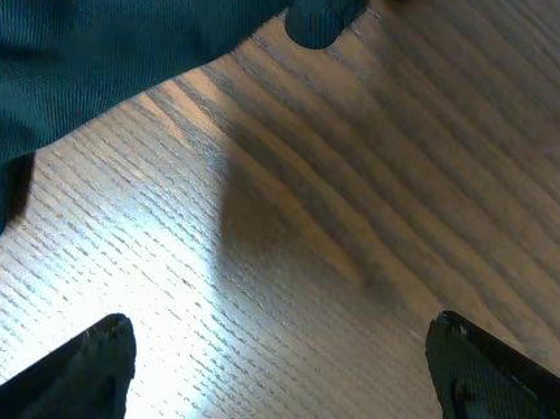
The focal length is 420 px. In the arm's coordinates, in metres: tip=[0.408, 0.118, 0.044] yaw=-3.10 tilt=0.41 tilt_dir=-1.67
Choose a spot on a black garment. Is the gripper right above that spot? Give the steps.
Black garment: pixel (17, 37)
Where the gripper would land: (271, 274)
Gap right in the picture ≈ -0.074 m
Gap up in the picture ≈ 0.074 m
Picture right, in the arm's axes = (cos(yaw), sin(yaw)) = (cos(-3.10), sin(-3.10)) = (-0.999, -0.042)
Picture up, in the arm's axes = (-sin(yaw), cos(yaw)) = (0.042, -0.999)
Move = gap right × picture right + gap up × picture up = -0.074 × (-0.999, -0.042) + 0.074 × (0.042, -0.999) = (0.077, -0.071) m
Goal = tip + move = (0.408, 0.118) + (0.077, -0.071) = (0.485, 0.047) m
Length of the move = √(0.077² + (-0.071)²) = 0.105 m
Lined up (within 0.02 m)? 0.105 ≥ 0.02, so no
